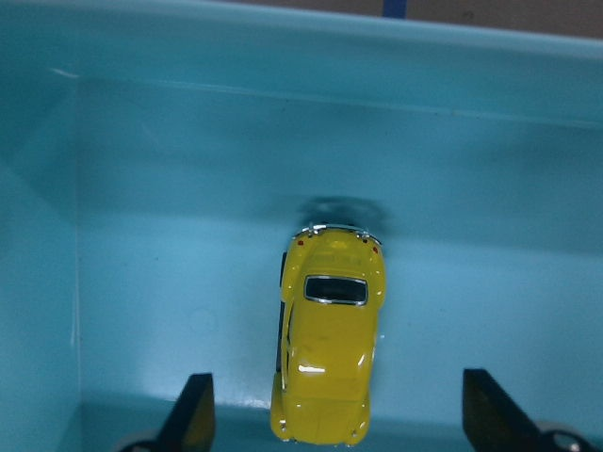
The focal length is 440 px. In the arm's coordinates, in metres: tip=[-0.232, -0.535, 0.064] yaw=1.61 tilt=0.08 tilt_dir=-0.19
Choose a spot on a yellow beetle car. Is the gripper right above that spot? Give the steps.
Yellow beetle car: pixel (329, 344)
Where the gripper would land: (333, 357)
Offset right in the picture: about -0.002 m
Offset up in the picture: about 0.006 m
Picture right, in the arm's axes = (cos(yaw), sin(yaw)) = (cos(1.61), sin(1.61)) = (-0.039, 0.999)
Picture up, in the arm's axes = (-sin(yaw), cos(yaw)) = (-0.999, -0.039)
Move = offset right * picture right + offset up * picture up = -0.002 * (-0.039, 0.999) + 0.006 * (-0.999, -0.039) = (-0.006, -0.002) m
New position = tip + move = (-0.232, -0.535) + (-0.006, -0.002) = (-0.238, -0.537) m
Distance to move = sqrt((-0.006)^2 + (-0.002)^2) = 0.006 m
Lined up (within 0.02 m)? 0.006 < 0.02, so yes
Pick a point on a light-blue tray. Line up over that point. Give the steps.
Light-blue tray: pixel (171, 282)
Where the gripper would land: (333, 357)
Offset right in the picture: about -0.078 m
Offset up in the picture: about 0.023 m
Picture right, in the arm's axes = (cos(yaw), sin(yaw)) = (cos(1.61), sin(1.61)) = (-0.039, 0.999)
Picture up, in the arm's axes = (-sin(yaw), cos(yaw)) = (-0.999, -0.039)
Move = offset right * picture right + offset up * picture up = -0.078 * (-0.039, 0.999) + 0.023 * (-0.999, -0.039) = (-0.020, -0.079) m
New position = tip + move = (-0.232, -0.535) + (-0.020, -0.079) = (-0.252, -0.614) m
Distance to move = sqrt((-0.020)^2 + (-0.079)^2) = 0.081 m
Already lined up (within 0.02 m)? 0.081 >= 0.02, so no
